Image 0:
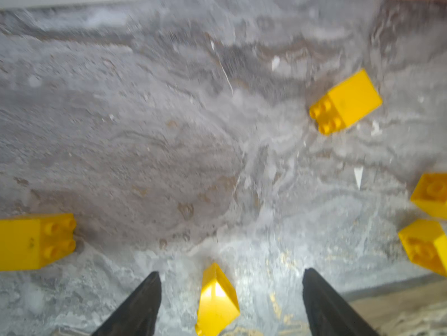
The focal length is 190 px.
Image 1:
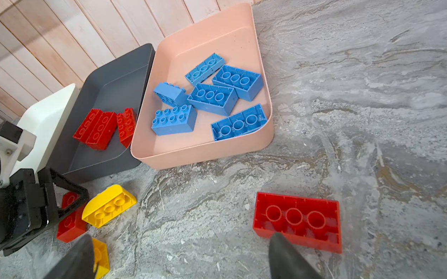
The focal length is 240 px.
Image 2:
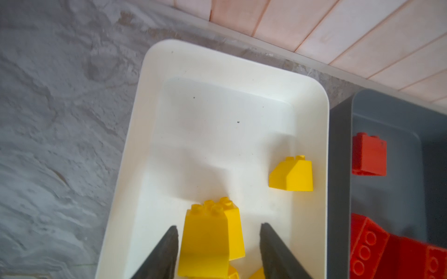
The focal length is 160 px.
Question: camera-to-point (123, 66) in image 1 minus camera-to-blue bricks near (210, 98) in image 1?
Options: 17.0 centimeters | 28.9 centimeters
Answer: 17.0 centimeters

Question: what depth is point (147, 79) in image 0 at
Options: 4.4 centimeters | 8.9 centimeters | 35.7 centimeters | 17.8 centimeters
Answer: 17.8 centimeters

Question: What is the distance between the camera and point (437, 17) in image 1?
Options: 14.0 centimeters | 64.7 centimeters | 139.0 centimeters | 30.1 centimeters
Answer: 30.1 centimeters

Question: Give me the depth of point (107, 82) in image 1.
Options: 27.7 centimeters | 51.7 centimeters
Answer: 51.7 centimeters

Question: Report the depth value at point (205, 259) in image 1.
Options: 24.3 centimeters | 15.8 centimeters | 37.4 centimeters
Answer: 24.3 centimeters

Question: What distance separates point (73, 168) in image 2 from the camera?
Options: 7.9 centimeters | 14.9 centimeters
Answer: 14.9 centimeters

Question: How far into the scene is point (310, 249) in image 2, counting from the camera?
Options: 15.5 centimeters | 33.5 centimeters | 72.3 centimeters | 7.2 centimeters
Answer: 15.5 centimeters

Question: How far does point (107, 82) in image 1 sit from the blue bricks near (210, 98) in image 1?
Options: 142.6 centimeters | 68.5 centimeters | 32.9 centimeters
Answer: 32.9 centimeters

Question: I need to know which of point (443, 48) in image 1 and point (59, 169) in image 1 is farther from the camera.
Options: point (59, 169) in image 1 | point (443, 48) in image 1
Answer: point (59, 169) in image 1

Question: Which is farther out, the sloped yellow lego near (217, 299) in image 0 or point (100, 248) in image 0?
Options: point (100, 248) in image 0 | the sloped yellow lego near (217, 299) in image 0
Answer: point (100, 248) in image 0

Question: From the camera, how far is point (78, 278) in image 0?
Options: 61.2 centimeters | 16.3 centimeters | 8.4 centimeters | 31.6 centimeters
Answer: 16.3 centimeters

